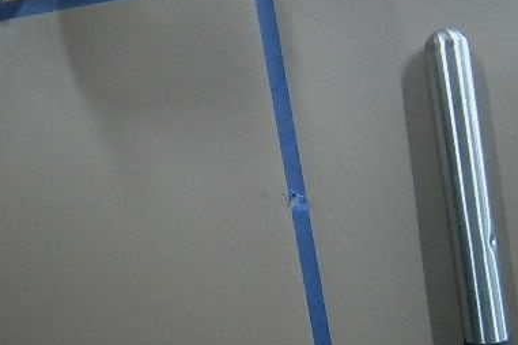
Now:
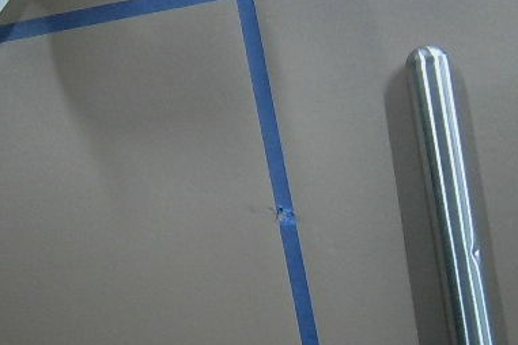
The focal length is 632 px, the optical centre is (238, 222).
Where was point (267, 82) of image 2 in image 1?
[281, 64]
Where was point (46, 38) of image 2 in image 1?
[56, 16]
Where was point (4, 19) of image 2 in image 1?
out of view
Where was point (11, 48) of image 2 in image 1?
[20, 25]
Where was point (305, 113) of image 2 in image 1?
[320, 97]
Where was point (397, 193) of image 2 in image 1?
[413, 180]
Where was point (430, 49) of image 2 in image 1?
[450, 32]
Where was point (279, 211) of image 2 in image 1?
[292, 197]
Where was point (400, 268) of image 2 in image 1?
[414, 257]
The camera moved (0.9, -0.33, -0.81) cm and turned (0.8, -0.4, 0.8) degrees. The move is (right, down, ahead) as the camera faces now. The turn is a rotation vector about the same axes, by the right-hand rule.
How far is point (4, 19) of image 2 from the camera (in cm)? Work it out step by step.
Match in image 1: out of view, so can't triangulate
Estimated depth ~ 36.4 cm
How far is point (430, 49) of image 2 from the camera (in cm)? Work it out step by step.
Match in image 1: (450, 32)
Lens distortion: small
Without the rotation = (450, 32) rotated by (-0.8, 0.4, -0.8) degrees = (451, 38)
Parallax in x = 451 - 430 = 21 px
Pixels from centre = 451 - 238 = 213 px
Depth = (focal length * move right - pixels from centre * move ahead) / parallax = (632 * 0.9 - 213 * (-0.81)) / 21 = (568.8 - (-172.53)) / 21 = 741.33 / 21 = 35.3 cm
